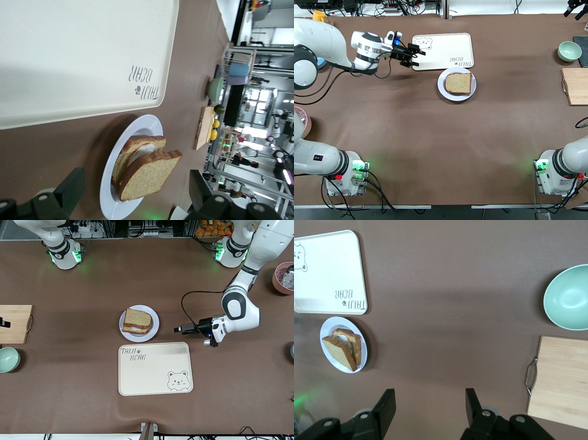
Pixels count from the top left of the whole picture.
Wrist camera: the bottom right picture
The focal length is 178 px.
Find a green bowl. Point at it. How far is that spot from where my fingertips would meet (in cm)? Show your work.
Where the fingertips would meet: pixel (430, 395), depth ~ 16.4 cm
Green bowl: pixel (567, 297), depth ~ 39.8 cm
Forward = object depth - fingertip depth = 39.8 - 16.4 = 23.4 cm
Right of the fingertips ~ 29.5 cm
Down from the fingertips ~ -13.6 cm
Straight-line distance = sqrt(forward**2 + right**2 + down**2) = sqrt(23.4**2 + 29.5**2 + (-13.6)**2) = 40.0 cm
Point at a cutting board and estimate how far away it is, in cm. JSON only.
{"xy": [563, 375], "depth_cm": 44.3}
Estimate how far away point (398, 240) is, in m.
0.51
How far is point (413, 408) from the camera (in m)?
0.66
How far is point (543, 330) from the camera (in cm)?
44.1
